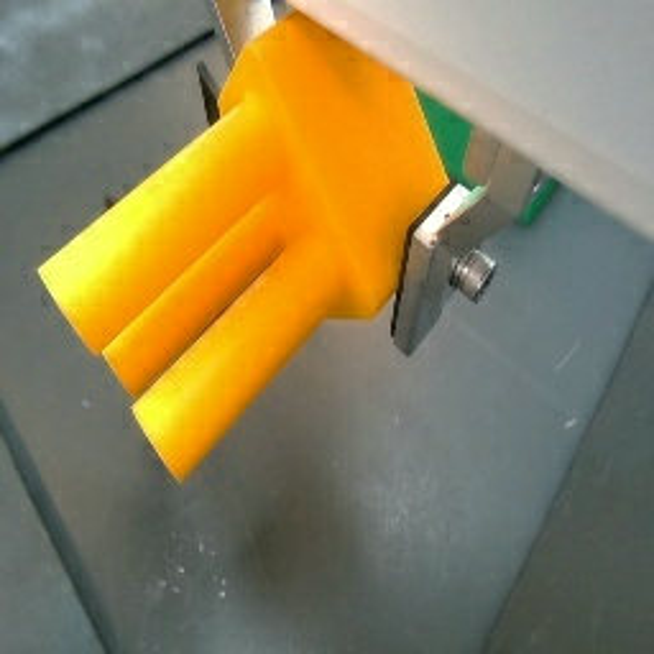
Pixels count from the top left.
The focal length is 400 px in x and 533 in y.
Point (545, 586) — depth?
~18.8 cm
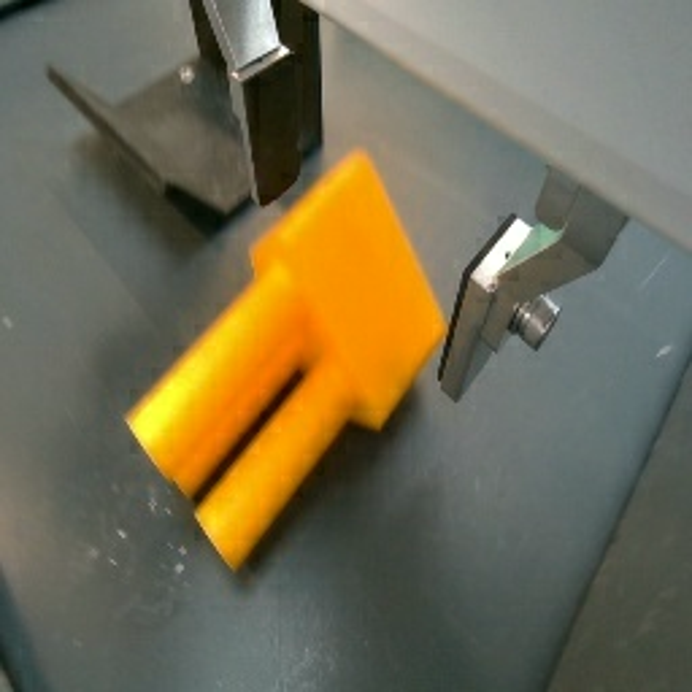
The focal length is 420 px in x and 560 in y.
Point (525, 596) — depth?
~14.5 cm
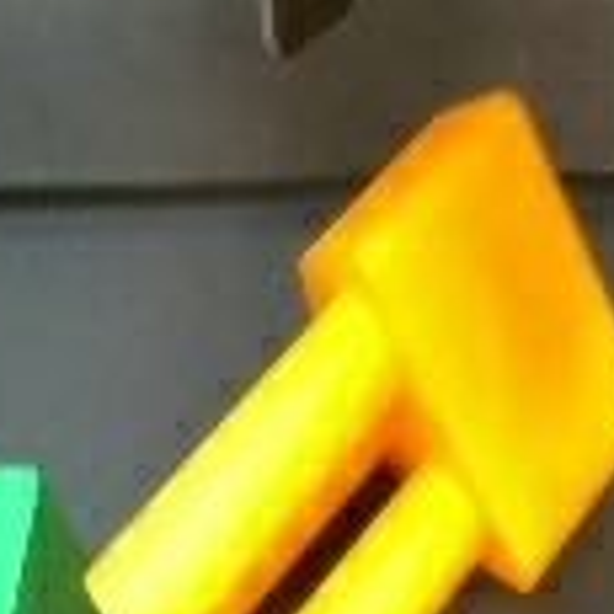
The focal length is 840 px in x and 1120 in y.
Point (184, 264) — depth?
~23.8 cm
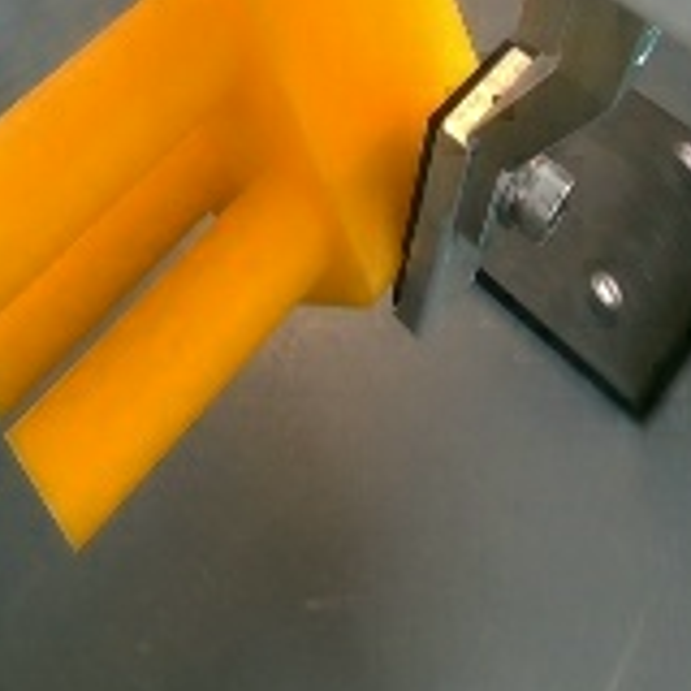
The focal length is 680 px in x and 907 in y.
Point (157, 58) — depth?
~10.2 cm
